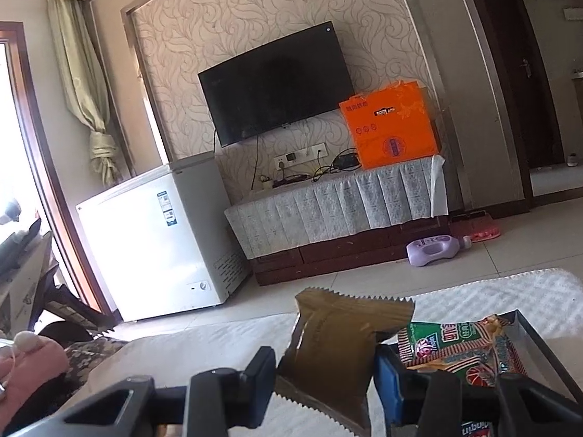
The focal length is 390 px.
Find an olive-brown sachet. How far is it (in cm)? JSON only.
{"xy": [337, 357], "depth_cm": 13.3}
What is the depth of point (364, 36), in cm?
202.3
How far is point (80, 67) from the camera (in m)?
2.172
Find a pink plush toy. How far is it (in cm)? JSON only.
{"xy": [4, 372], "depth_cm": 55.2}
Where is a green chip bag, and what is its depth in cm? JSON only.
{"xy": [462, 352], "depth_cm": 31.2}
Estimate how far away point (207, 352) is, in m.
0.651
